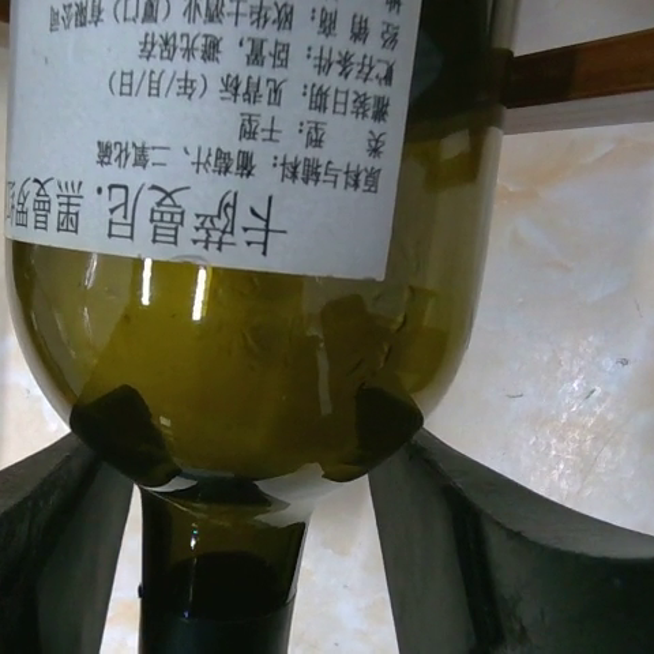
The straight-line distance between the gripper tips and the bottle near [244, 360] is 79 millimetres.
